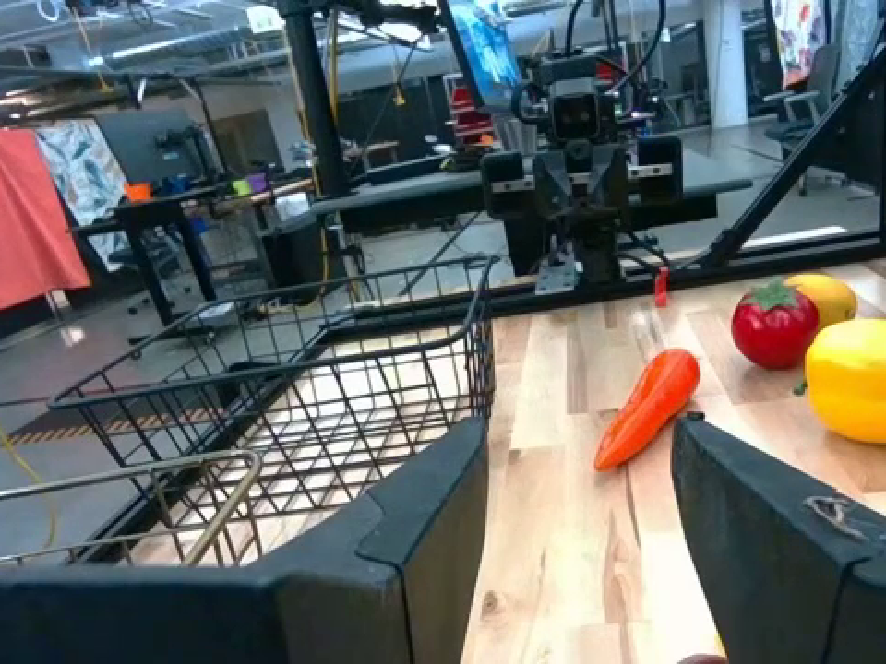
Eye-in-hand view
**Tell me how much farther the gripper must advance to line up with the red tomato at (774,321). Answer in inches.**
approx. 14.3 inches

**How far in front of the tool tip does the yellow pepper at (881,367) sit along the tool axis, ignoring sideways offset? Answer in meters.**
approx. 0.235 meters

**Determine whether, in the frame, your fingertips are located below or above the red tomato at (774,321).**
below

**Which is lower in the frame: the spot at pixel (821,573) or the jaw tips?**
the spot at pixel (821,573)

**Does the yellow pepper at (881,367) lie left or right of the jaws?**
right

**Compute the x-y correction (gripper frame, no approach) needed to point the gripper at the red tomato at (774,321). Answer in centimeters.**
right 18.8 centimeters / down 9.7 centimeters

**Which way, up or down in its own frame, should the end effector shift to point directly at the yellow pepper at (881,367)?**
down

